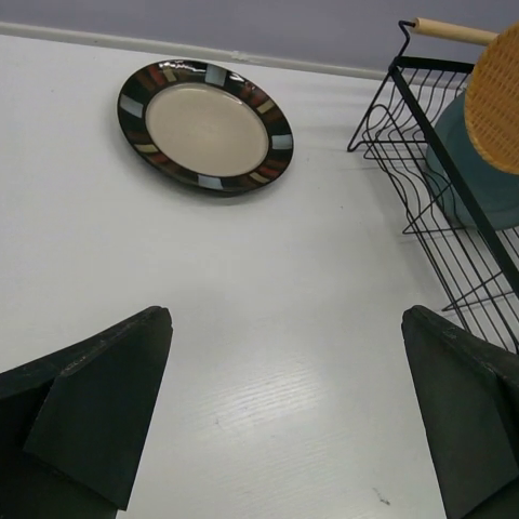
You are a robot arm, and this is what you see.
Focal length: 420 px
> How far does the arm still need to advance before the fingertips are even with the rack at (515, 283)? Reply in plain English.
17.4cm from the fingertips.
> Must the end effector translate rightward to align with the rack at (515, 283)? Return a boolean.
True
